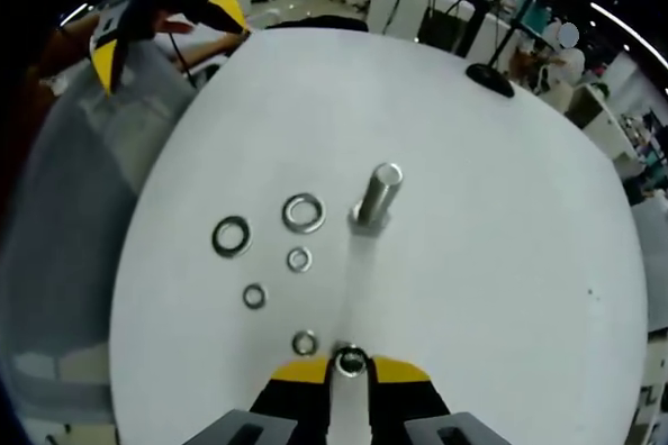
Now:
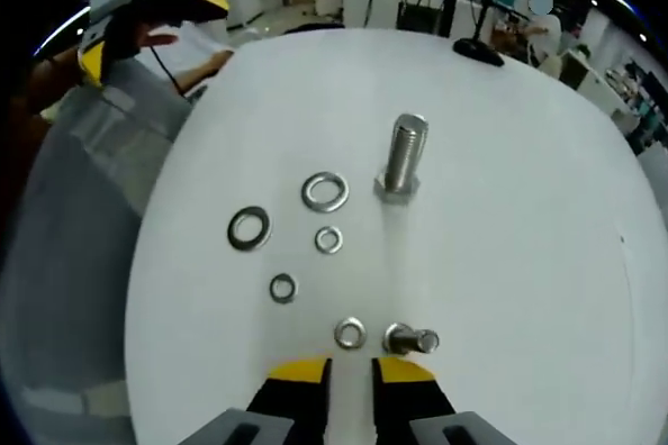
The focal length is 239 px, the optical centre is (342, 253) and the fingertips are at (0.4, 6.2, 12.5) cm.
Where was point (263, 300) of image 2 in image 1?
[237, 305]
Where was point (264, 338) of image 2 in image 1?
[235, 337]
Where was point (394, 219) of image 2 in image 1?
[362, 249]
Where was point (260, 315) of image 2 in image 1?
[233, 317]
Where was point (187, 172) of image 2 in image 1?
[181, 167]
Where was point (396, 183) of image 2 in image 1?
[368, 218]
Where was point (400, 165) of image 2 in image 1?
[374, 205]
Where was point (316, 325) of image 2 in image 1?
[279, 333]
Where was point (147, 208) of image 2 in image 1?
[142, 195]
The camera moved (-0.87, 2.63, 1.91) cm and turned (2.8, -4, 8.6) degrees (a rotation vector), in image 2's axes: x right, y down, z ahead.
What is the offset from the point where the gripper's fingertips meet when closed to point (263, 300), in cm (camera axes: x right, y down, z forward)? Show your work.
In image 1: (237, 305)
Lens distortion: too large to triangulate
Depth ≈ 14.7 cm
Right of the camera ≈ -5.1 cm
Down from the camera ≈ 3.1 cm
Offset = (right, down, depth) − fingertips = (-5.1, 3.1, 14.7) − (0.4, 6.2, 12.5) = (-5.5, -3.1, 2.2) cm
Between the fingers? no
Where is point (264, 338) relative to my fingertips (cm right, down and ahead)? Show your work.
In image 1: (235, 337)
Lens distortion: too large to triangulate
Depth ≈ 13.8 cm
Right of the camera ≈ -4.9 cm
Down from the camera ≈ 5.4 cm
Offset = (right, down, depth) − fingertips = (-4.9, 5.4, 13.8) − (0.4, 6.2, 12.5) = (-5.3, -0.8, 1.3) cm
Between the fingers? no
